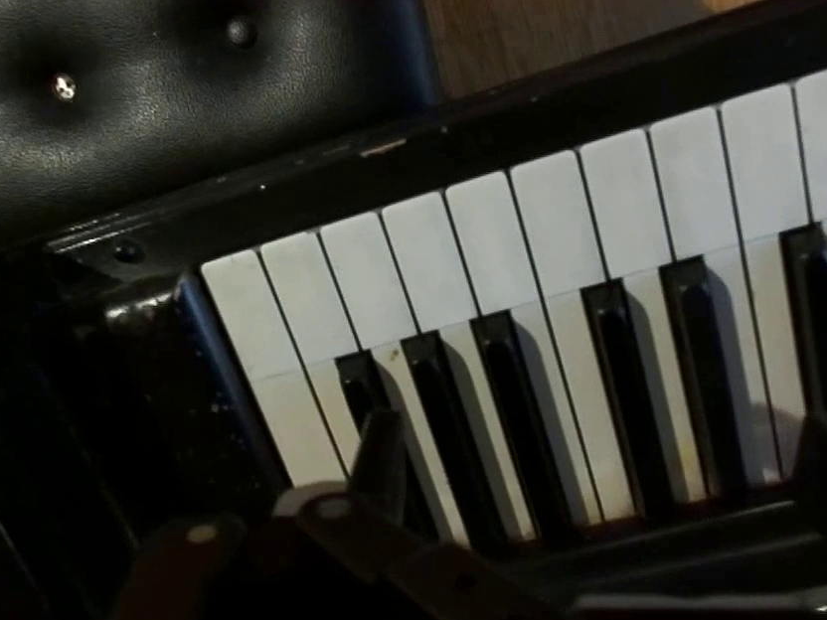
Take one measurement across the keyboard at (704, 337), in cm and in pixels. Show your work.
Physical size ≈ 14.4 cm
Edges: (641, 124), (750, 489)
Apparent size = √((750 − 641)² + (489 − 124)²) = 381 px
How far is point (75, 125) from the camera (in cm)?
52.1
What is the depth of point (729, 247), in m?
0.253
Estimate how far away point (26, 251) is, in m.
0.280
